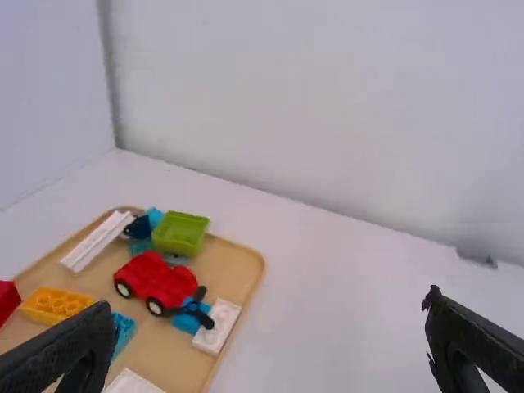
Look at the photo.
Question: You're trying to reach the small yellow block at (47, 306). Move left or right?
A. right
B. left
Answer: B. left

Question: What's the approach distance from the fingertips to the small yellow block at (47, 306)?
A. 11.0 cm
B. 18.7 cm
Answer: B. 18.7 cm

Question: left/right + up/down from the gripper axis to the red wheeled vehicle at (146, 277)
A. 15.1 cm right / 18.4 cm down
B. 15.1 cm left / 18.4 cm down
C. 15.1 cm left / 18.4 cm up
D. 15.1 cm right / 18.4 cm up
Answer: B. 15.1 cm left / 18.4 cm down

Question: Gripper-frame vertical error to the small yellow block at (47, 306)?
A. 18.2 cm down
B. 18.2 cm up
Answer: A. 18.2 cm down

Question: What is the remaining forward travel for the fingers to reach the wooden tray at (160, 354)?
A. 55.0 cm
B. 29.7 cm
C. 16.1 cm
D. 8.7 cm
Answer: C. 16.1 cm

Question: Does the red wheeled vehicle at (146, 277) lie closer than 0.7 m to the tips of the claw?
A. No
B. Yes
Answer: B. Yes

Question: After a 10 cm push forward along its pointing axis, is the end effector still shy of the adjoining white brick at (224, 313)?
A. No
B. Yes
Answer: B. Yes

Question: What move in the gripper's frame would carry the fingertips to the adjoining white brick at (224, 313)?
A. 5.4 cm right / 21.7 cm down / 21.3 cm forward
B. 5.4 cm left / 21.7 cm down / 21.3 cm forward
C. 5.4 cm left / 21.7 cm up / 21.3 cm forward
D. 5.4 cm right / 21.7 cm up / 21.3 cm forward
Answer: B. 5.4 cm left / 21.7 cm down / 21.3 cm forward

